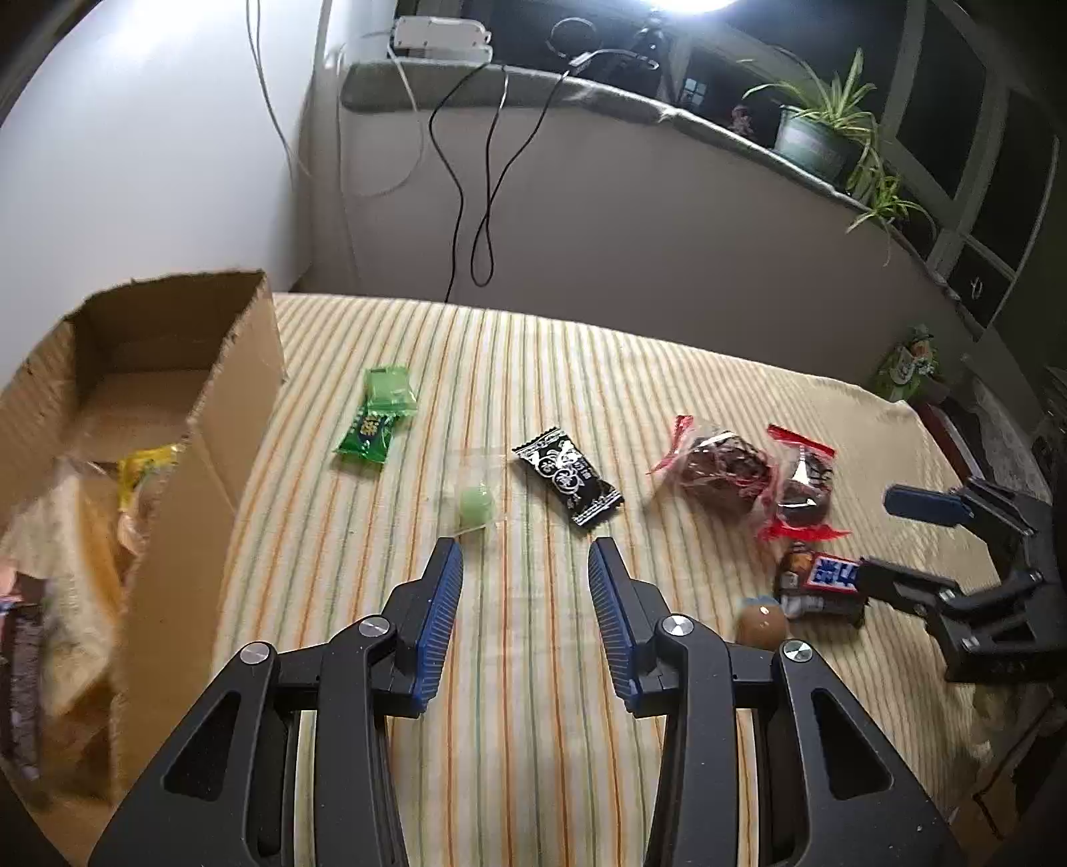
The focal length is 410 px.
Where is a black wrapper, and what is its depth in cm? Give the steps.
Pixel: (567, 477)
Endpoints: (536, 437), (605, 519)
Apparent span = √((605 − 536)² + (519 − 437)²) = 107 px
Physical span ≈ 5.0 cm
Distance from the camera = focal length × physical span / apparent span = 410 × 5.0 / 107 = 19.2 cm
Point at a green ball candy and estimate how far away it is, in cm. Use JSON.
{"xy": [477, 507], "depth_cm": 16.9}
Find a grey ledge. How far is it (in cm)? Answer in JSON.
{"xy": [601, 101], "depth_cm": 37.1}
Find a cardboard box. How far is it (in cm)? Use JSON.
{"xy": [234, 374], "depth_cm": 12.7}
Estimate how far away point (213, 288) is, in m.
0.16
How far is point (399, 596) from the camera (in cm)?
9.2
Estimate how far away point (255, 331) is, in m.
0.14
